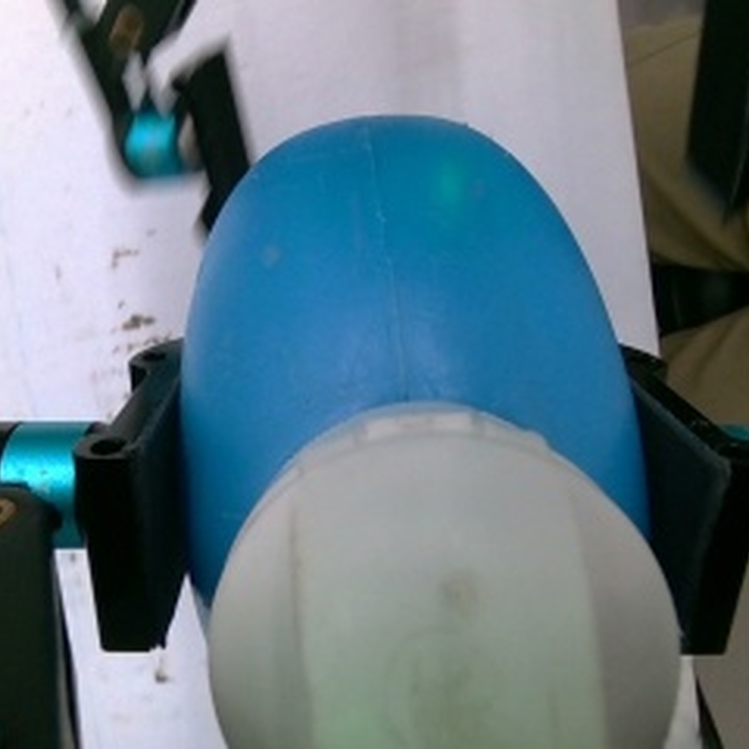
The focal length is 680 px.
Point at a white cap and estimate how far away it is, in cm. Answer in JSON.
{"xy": [444, 616], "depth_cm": 5.4}
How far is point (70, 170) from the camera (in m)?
0.323
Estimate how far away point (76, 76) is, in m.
0.319
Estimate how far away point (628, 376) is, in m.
0.100
